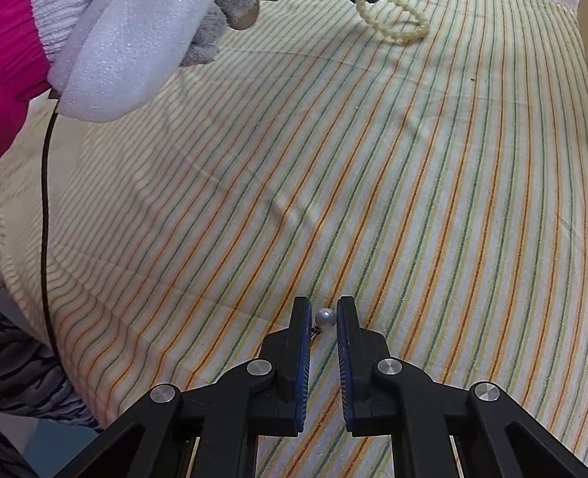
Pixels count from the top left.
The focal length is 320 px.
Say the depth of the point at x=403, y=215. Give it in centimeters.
13.8 centimeters
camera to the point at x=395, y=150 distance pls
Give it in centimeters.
15.4 centimeters
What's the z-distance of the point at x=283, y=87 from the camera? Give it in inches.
7.7 inches
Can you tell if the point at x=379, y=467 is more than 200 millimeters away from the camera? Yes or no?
no
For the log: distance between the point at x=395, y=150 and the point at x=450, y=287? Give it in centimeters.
7.6 centimeters
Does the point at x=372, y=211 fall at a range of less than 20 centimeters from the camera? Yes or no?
yes
